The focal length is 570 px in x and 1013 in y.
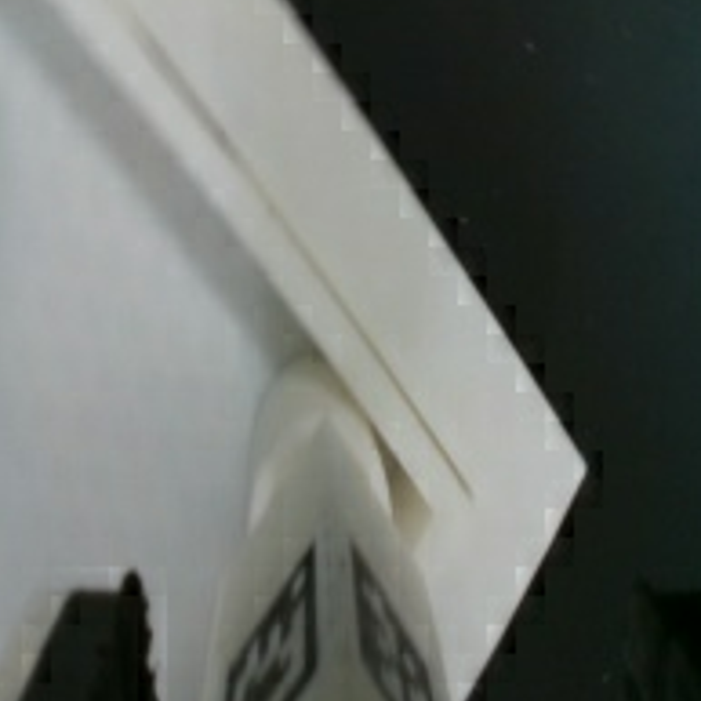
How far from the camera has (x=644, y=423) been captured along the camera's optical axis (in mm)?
173

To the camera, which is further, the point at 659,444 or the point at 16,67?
the point at 659,444

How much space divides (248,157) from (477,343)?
0.06 meters

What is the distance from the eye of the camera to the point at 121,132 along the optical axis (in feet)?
0.46

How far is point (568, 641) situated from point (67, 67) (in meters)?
0.17

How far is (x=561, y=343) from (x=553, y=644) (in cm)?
5.5

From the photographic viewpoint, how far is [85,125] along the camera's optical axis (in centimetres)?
13.9

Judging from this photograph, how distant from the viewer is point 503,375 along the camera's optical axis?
0.432ft

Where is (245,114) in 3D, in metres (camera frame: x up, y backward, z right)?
(0.027, -0.116, -0.021)

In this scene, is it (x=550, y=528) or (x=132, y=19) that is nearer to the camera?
(x=132, y=19)

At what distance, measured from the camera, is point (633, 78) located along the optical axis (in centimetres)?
15.6

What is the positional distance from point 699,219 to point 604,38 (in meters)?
0.04

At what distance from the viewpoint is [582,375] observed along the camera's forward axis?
0.550 ft

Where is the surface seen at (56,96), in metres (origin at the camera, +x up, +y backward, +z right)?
(0.034, -0.137, -0.070)

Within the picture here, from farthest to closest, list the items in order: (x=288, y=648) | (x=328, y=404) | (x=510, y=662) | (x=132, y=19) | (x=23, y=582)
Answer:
(x=510, y=662) > (x=23, y=582) > (x=328, y=404) > (x=132, y=19) > (x=288, y=648)

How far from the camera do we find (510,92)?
152 mm

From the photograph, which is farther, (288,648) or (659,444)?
(659,444)

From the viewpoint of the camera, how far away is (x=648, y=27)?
0.507 feet

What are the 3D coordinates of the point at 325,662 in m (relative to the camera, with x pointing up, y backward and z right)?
(-0.023, -0.075, -0.003)

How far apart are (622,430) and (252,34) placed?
0.13 m

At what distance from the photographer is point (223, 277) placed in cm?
14.9

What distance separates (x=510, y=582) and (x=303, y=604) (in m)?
0.08

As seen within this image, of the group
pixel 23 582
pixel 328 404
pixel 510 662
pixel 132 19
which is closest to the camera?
pixel 132 19
